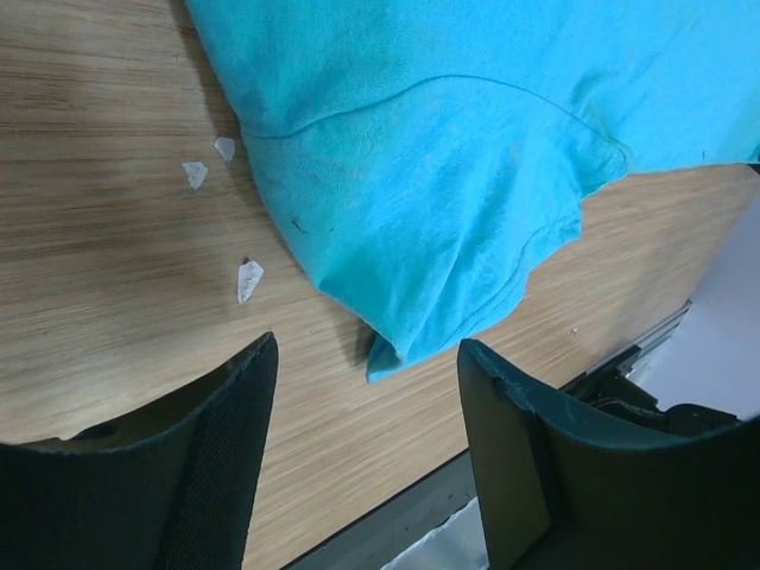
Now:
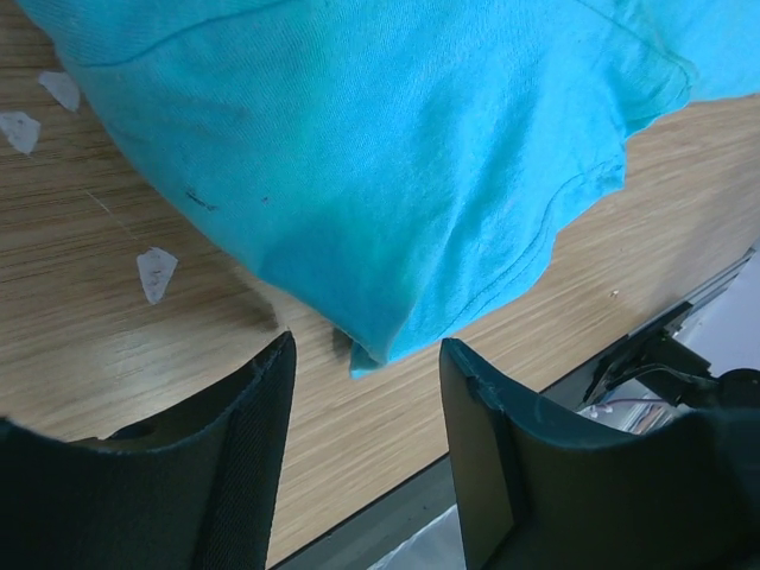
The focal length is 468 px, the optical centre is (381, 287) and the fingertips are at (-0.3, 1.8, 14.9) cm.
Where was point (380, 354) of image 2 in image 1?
[403, 353]
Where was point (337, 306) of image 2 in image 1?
[374, 315]
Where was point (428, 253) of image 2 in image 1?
[438, 277]
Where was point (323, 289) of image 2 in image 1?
[364, 299]
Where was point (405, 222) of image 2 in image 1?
[422, 253]
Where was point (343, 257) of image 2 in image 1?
[379, 276]
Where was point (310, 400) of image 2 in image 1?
[328, 403]
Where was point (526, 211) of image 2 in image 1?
[507, 251]
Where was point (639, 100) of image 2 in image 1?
[590, 171]
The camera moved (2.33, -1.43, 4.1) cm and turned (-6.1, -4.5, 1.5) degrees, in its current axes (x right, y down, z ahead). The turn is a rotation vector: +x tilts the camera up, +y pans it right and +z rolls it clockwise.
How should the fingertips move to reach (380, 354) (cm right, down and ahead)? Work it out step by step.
Same point in image 1: (403, 353)
Lens distortion: small
Without the rotation = (403, 353) rotated by (6.1, 4.5, -1.5) degrees = (441, 302)
Disparity in x = 441 - 380 = 61 px
Pixels from centre = 441 - 381 = 60 px
Depth = (focal length * move right - pixels from centre * move ahead) / disparity = (468 * 2.33 - 60 * 4.1) / 61 = (1090.44 - 246) / 61 = 844.44 / 61 = 13.8 cm
Right of the camera = (x - centre x) * depth / focal length = (380 - 381) * 13.8 / 468 = 0.0 cm
Down from the camera = (y - centre y) * depth / focal length = (354 - 287) * 13.8 / 468 = 2.0 cm
From the fingertips = (right, down, depth) - fingertips = (0.0, 2.0, 13.8) - (-0.3, 1.8, 14.9) = (0.3, 0.2, -1.1) cm
Is that point where the fingertips would close? yes
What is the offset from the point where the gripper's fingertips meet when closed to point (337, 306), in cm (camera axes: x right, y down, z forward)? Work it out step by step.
Same point in image 1: (374, 315)
Lens distortion: small
Without the rotation = (374, 315) rotated by (6.1, 4.5, -1.5) degrees = (411, 265)
Disparity in x = 411 - 337 = 74 px
Pixels from centre = 411 - 381 = 30 px
Depth = (focal length * move right - pixels from centre * move ahead) / disparity = (468 * 2.33 - 30 * 4.1) / 74 = (1090.44 - 123) / 74 = 967.44 / 74 = 13.1 cm
Right of the camera = (x - centre x) * depth / focal length = (337 - 381) * 13.1 / 468 = -1.2 cm
Down from the camera = (y - centre y) * depth / focal length = (306 - 287) * 13.1 / 468 = 0.5 cm
From the fingertips = (right, down, depth) - fingertips = (-1.2, 0.5, 13.1) - (-0.3, 1.8, 14.9) = (-0.9, -1.3, -1.8) cm
Is that point where the fingertips would close? no
